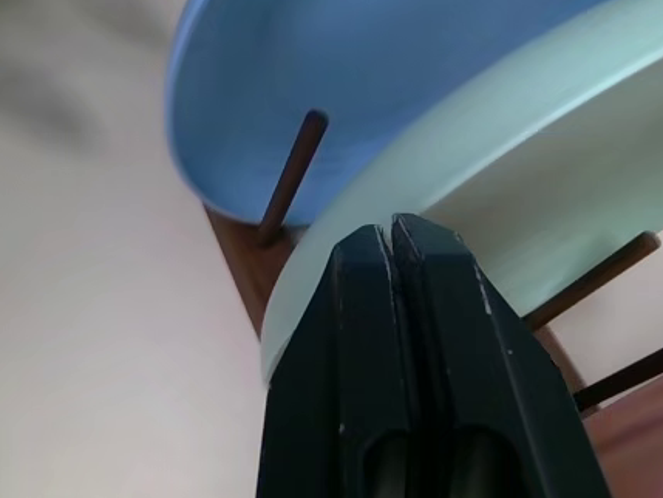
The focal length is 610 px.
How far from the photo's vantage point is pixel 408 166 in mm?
105

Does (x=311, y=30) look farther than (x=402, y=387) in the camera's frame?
Yes

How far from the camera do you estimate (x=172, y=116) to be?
0.569 feet

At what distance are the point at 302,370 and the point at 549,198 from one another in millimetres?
145

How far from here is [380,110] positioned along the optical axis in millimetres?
240

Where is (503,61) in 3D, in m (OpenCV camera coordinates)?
(0.031, -0.034, 0.107)

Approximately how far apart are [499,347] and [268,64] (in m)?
0.156

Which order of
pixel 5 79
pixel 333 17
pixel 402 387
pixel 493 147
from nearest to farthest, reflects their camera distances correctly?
pixel 402 387 → pixel 493 147 → pixel 333 17 → pixel 5 79

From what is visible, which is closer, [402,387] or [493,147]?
[402,387]

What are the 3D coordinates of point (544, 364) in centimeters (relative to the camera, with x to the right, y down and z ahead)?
(2.3, 1.2, 6.7)

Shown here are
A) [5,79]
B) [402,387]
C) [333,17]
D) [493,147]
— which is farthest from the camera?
[5,79]

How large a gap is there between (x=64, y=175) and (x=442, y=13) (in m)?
0.172

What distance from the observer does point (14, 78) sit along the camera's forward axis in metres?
0.273

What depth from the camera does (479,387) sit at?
6.2 centimetres

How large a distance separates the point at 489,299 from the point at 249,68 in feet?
0.472

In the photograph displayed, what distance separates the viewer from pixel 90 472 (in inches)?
8.47

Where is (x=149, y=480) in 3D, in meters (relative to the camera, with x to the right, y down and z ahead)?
(-0.064, 0.081, 0.220)

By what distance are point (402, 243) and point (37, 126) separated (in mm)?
237

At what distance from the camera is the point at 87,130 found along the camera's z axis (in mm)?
277

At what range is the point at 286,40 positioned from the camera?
0.196 meters

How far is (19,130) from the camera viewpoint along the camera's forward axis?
10.42 inches

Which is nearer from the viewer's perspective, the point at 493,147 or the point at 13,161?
the point at 493,147
